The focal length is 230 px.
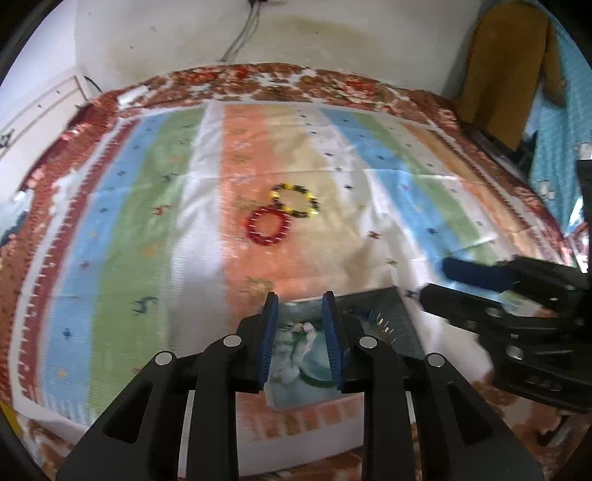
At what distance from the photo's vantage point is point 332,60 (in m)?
0.821

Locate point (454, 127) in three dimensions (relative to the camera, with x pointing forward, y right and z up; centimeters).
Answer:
(85.6, 79.6, 60.2)

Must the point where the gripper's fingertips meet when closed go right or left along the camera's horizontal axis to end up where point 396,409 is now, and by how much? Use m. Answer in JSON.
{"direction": "right", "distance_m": 0.026}

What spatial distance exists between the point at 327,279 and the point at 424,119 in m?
1.049

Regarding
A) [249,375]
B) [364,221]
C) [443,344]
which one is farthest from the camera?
[364,221]

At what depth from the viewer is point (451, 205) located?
1.455ft

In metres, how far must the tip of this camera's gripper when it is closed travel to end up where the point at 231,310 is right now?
0.139

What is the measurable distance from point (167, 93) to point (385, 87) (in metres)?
0.998

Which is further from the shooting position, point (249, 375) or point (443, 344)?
point (443, 344)

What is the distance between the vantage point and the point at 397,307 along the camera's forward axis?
0.202m

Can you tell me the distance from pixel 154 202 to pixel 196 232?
0.112m

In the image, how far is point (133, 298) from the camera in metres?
0.217

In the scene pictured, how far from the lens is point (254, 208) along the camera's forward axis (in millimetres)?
346

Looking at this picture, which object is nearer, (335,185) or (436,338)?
(436,338)

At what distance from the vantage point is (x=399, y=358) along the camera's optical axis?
6.6 centimetres

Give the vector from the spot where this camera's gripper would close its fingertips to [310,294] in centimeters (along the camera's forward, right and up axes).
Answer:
(13.7, 1.2, -2.5)

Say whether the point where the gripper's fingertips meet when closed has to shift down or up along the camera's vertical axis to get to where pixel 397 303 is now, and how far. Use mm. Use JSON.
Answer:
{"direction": "down", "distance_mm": 23}

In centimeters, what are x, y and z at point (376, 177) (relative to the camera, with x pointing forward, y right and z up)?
(44.6, 16.2, 14.1)

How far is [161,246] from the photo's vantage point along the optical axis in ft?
0.889

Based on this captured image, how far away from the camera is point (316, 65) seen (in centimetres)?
83.4

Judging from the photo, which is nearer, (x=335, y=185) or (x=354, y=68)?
(x=335, y=185)

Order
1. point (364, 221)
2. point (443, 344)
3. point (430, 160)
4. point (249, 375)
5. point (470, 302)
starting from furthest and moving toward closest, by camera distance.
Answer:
point (430, 160)
point (364, 221)
point (443, 344)
point (470, 302)
point (249, 375)

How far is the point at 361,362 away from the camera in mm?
69

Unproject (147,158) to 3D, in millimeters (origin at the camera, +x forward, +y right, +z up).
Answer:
(393, -338, 189)

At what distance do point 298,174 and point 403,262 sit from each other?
0.247 m

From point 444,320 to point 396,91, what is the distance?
3.658ft

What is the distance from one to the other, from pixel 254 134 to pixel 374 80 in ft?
2.790
